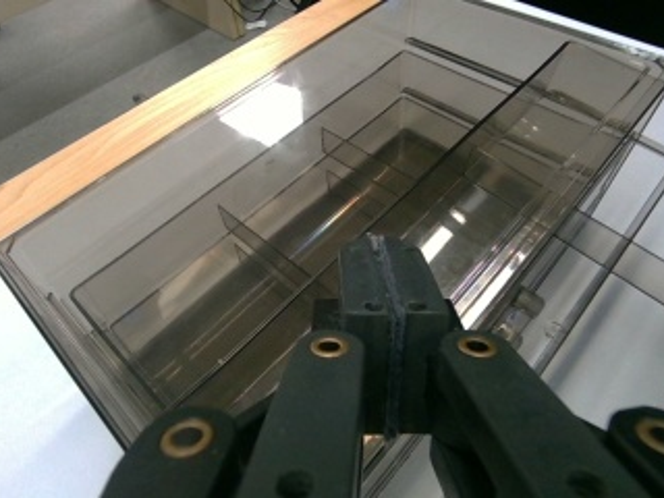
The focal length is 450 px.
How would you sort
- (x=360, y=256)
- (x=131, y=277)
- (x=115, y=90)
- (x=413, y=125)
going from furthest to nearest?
(x=115, y=90), (x=413, y=125), (x=131, y=277), (x=360, y=256)

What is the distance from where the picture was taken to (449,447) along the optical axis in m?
0.074

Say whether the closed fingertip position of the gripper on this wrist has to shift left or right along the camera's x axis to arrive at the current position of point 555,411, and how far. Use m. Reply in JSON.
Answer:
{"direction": "right", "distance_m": 0.020}

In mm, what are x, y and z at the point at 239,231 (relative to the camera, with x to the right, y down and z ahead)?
(-48, -9, 235)

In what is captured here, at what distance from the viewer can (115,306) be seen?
0.201 meters

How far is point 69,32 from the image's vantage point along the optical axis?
161.9 cm

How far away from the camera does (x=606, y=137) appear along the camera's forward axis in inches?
6.20

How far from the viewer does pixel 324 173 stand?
0.263 m

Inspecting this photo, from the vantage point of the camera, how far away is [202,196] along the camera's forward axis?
204 millimetres

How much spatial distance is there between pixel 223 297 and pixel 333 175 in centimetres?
9.7

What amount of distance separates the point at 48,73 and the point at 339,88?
1632 millimetres

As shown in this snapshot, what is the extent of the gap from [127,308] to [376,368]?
0.161m

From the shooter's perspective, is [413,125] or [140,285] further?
[413,125]

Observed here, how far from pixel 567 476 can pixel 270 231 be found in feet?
0.708

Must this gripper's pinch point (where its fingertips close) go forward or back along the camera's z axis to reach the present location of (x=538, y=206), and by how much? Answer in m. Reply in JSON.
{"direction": "forward", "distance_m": 0.031}

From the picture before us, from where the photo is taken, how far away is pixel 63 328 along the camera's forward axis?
0.410 feet

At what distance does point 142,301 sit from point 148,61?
1521mm

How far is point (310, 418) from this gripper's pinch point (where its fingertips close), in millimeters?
58

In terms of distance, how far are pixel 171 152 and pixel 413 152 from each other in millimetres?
166

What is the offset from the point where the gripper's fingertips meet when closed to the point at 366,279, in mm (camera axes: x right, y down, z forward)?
(-2, -1, -19)

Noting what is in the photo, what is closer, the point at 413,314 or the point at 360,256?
the point at 413,314

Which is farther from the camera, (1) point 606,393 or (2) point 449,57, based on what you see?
(2) point 449,57

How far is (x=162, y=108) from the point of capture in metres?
0.373

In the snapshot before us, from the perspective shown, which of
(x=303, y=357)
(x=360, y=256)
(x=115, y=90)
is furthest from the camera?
(x=115, y=90)

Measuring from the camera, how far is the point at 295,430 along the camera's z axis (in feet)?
0.185

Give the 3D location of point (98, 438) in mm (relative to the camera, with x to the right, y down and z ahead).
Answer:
(-108, 88, 206)

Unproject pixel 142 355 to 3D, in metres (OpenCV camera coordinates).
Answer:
(-0.092, 0.052, 0.217)
